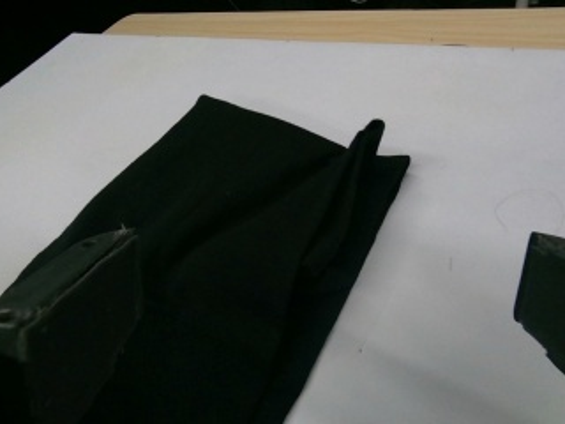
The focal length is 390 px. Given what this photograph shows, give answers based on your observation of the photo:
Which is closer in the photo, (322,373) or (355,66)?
(322,373)

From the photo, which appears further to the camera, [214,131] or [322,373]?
[214,131]

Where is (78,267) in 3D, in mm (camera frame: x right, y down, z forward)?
(-37, 10, 70)

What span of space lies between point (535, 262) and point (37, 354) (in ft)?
0.315

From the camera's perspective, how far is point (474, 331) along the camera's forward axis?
16.3 cm

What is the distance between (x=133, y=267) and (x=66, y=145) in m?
0.352

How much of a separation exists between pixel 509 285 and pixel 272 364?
113mm

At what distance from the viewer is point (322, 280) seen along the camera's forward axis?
19.6 centimetres

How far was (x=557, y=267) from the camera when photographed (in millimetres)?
78

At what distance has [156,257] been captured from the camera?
0.230 m

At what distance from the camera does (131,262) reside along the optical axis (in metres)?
0.083

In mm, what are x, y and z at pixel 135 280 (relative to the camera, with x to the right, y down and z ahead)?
(-32, 15, 84)

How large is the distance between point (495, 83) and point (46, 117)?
444mm

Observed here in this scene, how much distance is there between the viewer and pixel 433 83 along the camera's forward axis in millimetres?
271

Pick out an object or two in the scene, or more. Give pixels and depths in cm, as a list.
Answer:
- cloth (251, 193): 23.1 cm

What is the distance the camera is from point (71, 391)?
0.063 metres

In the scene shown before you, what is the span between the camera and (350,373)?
0.168 m

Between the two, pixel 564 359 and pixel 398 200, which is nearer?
pixel 564 359
